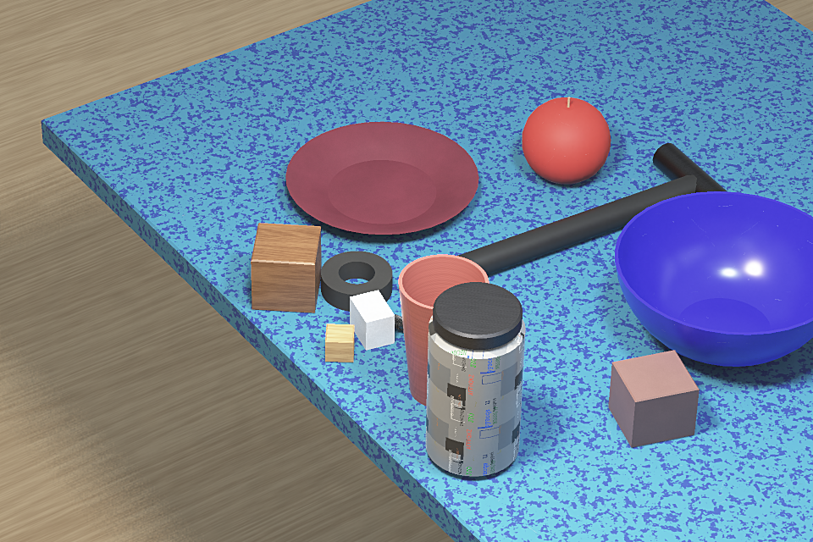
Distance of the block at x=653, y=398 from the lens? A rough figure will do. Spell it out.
seven feet
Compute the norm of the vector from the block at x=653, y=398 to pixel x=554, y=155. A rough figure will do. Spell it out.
one foot
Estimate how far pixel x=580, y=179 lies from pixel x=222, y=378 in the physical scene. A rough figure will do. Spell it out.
three feet
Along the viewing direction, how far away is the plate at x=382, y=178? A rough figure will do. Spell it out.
eight feet
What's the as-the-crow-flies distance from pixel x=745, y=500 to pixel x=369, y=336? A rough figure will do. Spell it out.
one foot
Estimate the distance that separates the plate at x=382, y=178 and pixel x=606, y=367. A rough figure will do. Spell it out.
one foot
